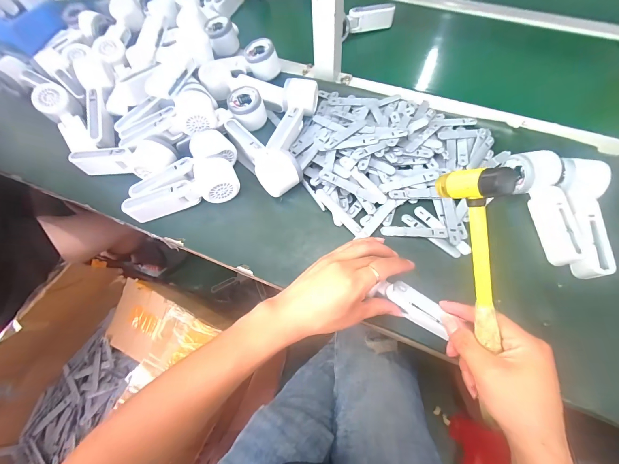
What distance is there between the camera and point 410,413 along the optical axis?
41.0cm

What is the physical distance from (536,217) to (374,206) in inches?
9.14

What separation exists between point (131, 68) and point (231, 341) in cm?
58.8

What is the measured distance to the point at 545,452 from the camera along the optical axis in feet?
0.775

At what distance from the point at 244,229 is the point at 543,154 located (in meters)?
0.455

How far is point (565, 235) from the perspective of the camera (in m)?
0.377

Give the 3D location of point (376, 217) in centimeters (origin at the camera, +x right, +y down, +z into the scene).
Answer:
(10.1, -2.2, 42.8)

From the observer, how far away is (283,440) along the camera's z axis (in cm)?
39.9

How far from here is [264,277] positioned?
406 millimetres

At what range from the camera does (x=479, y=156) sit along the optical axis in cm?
46.8

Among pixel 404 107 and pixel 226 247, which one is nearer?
pixel 226 247

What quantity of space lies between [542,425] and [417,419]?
20.5cm

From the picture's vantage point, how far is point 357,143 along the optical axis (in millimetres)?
454

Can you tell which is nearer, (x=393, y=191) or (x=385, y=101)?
(x=393, y=191)

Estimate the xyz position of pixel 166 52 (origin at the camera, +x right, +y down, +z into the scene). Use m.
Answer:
(-0.274, -0.344, 0.545)

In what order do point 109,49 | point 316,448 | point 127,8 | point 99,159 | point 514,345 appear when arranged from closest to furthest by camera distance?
point 514,345 < point 316,448 < point 99,159 < point 109,49 < point 127,8

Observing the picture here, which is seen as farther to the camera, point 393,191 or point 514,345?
point 393,191

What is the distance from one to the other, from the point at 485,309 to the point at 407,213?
0.637ft

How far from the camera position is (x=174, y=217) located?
0.442 meters

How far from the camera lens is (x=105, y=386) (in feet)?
2.091

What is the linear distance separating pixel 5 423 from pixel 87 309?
258 mm

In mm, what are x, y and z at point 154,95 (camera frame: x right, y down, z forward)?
(-268, -235, 491)

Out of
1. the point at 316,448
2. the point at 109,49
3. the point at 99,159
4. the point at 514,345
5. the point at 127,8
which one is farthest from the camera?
the point at 127,8
